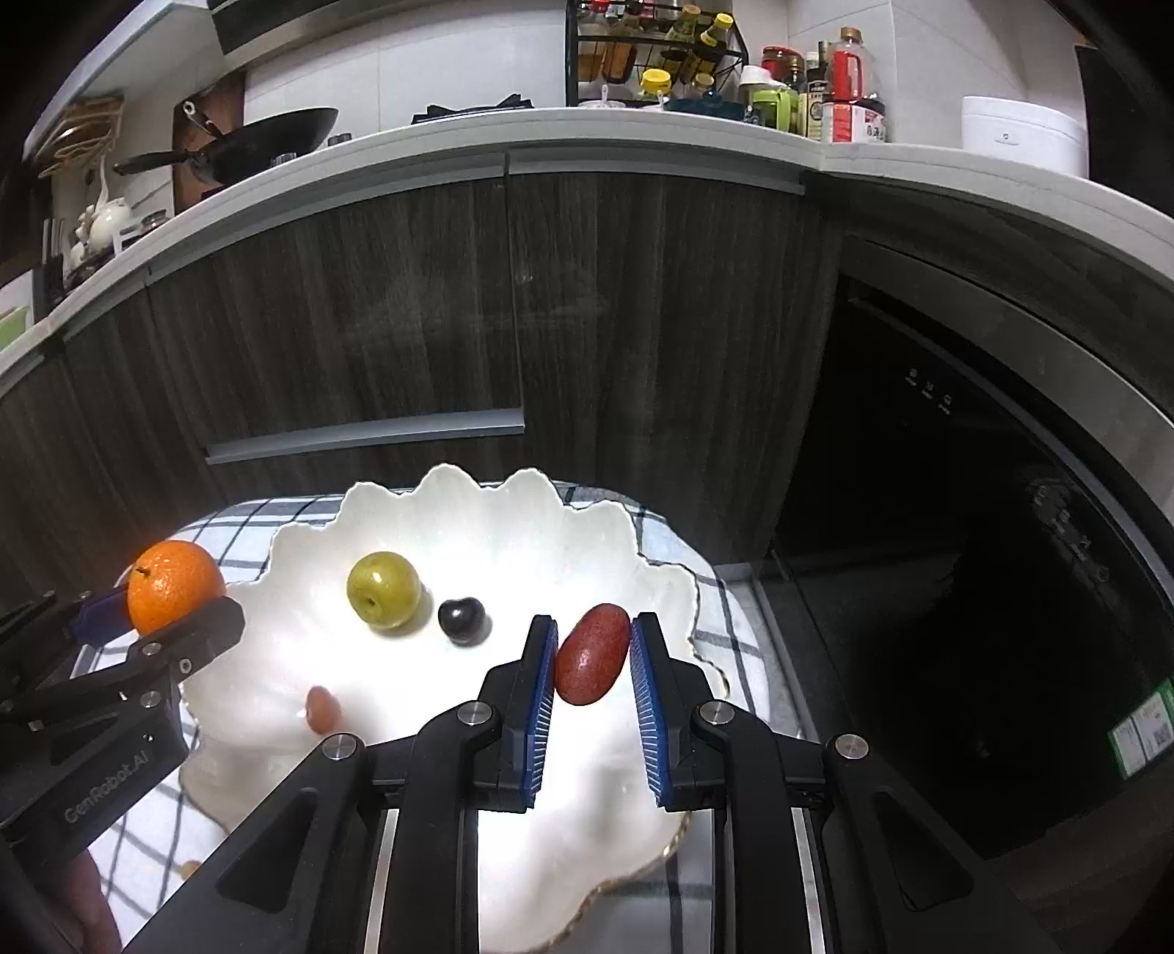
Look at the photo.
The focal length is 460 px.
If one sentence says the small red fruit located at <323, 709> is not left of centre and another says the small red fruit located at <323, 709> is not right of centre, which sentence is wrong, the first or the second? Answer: The first
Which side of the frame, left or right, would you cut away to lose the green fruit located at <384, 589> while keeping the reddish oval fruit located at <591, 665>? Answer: Left
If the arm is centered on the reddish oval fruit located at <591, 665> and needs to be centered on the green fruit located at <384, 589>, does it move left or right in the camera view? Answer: Left
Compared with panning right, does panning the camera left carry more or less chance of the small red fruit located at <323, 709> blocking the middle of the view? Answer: More
